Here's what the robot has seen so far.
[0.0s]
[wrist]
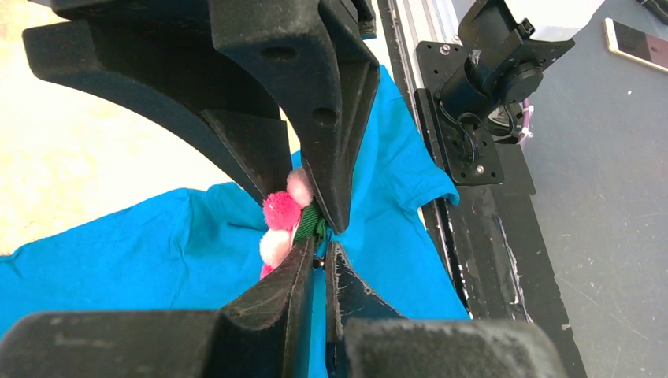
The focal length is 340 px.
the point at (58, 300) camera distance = 253 millimeters
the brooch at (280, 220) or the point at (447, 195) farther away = the point at (447, 195)
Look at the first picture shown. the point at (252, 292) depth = 87 millimeters
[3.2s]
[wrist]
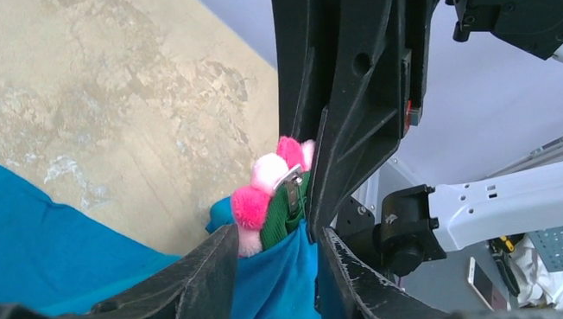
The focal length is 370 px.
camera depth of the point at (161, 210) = 376 millimeters
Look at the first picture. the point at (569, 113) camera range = 468 millimeters
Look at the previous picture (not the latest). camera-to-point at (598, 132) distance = 468 millimeters
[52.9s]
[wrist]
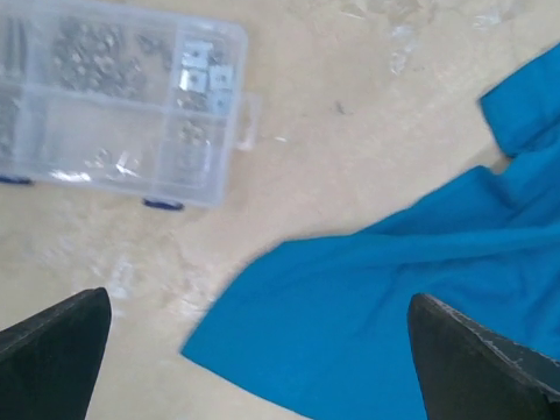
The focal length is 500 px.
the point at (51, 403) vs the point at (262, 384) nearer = the point at (51, 403)
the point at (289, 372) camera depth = 410 millimeters
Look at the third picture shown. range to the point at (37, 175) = 388 millimeters
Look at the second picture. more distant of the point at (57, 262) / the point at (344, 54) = the point at (57, 262)
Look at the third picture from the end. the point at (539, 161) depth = 422 millimeters
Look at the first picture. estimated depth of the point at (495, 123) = 412 millimeters
